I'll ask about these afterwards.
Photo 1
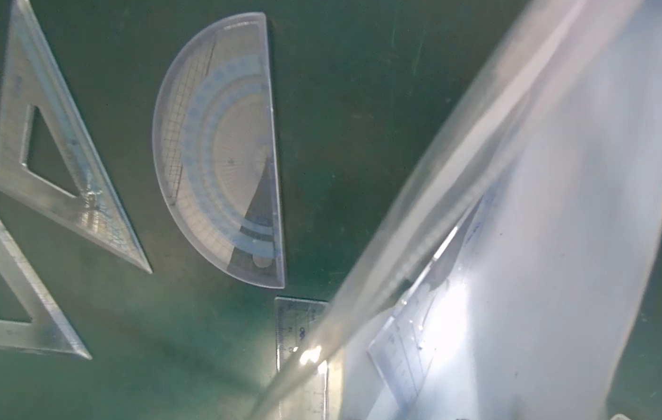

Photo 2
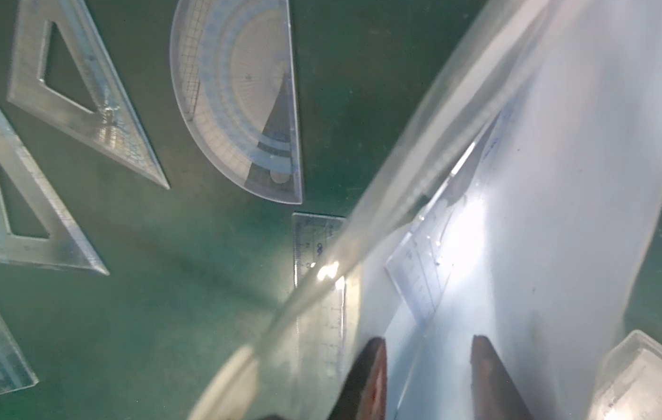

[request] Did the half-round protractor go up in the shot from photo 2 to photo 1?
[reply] no
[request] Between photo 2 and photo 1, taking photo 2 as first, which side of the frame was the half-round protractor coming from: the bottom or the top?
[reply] the top
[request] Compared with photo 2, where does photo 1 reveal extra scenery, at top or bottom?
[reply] top
